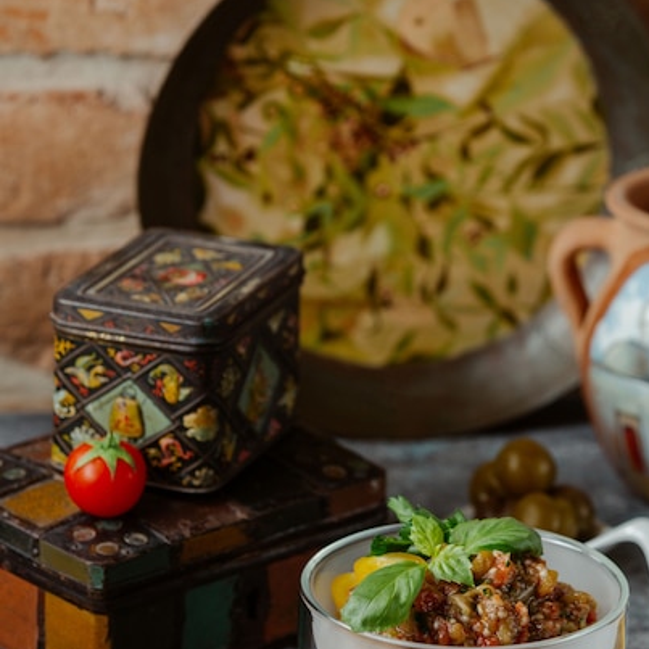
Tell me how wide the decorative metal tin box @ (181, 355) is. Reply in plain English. Probably around 0.105 meters.
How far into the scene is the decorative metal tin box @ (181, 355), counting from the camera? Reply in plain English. Maybe 1.118 meters.
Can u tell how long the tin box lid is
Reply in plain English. around 0.110 meters
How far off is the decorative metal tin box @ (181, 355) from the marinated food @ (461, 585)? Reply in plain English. approx 0.175 meters
